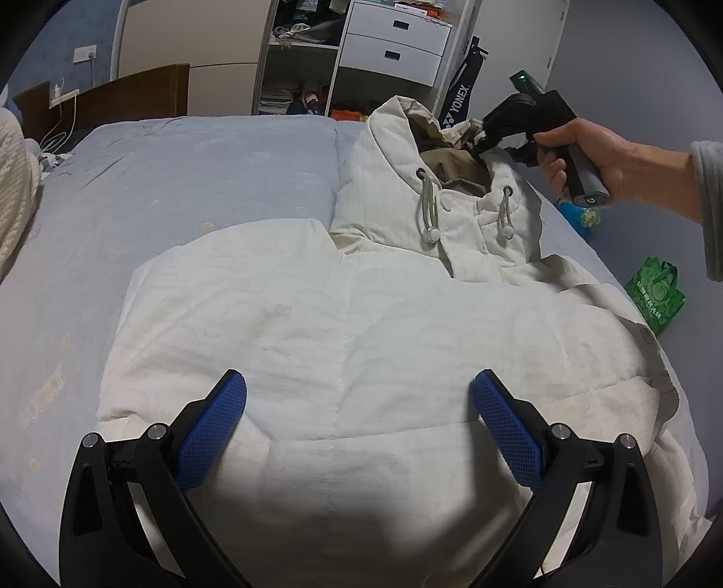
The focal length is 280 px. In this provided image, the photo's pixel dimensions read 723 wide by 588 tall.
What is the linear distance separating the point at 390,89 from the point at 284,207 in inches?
67.34

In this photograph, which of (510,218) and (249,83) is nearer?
(510,218)

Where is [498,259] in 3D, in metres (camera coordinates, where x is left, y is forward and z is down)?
(-0.143, 0.265, -0.038)

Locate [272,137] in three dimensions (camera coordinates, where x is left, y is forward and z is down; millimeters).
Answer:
(196, 524, -352)

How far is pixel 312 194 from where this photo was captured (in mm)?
358

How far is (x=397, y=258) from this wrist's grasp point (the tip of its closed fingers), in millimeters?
126

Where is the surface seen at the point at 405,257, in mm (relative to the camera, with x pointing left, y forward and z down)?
(-38, 237, -33)

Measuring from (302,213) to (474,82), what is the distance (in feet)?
6.32

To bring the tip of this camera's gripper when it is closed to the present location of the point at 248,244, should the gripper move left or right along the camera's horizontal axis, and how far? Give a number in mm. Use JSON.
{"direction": "left", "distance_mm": 90}

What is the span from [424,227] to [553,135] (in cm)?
19.2

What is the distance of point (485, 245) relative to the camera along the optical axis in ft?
0.87

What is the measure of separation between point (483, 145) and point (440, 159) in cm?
6.6

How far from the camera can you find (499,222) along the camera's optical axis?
0.855 feet

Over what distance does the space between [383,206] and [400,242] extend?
0.04 meters

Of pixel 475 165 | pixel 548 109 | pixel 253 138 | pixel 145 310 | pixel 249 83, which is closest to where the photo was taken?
pixel 145 310

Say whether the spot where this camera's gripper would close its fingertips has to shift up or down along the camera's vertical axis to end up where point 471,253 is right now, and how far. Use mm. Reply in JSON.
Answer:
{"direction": "up", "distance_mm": 76}

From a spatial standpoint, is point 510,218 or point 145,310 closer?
point 145,310

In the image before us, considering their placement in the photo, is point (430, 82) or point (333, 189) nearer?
point (333, 189)

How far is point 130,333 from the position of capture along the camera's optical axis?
0.12 m

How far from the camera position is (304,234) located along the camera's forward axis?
0.23 metres

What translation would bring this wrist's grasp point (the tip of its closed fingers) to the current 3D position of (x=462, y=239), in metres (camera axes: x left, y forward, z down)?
(-0.100, 0.128, -0.091)

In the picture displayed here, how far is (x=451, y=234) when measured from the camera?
0.835 ft

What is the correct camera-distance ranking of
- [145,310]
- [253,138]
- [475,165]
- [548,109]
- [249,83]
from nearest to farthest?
[145,310]
[548,109]
[475,165]
[253,138]
[249,83]

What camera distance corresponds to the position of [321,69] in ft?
4.03

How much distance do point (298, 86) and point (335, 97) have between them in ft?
0.85

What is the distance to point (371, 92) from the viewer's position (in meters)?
1.48

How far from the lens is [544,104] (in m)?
0.21
